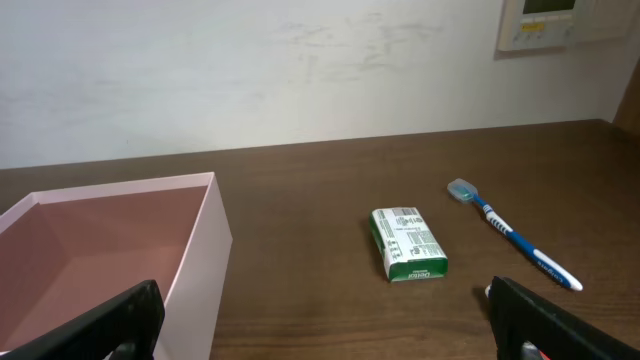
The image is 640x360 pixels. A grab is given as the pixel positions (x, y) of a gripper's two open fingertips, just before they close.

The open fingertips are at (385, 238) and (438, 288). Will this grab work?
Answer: No

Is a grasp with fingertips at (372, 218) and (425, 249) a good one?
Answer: No

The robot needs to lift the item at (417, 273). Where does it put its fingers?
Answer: [[369, 254], [453, 267]]

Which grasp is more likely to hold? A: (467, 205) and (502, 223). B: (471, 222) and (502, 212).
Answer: B

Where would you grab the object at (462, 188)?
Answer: [[473, 230], [513, 219]]

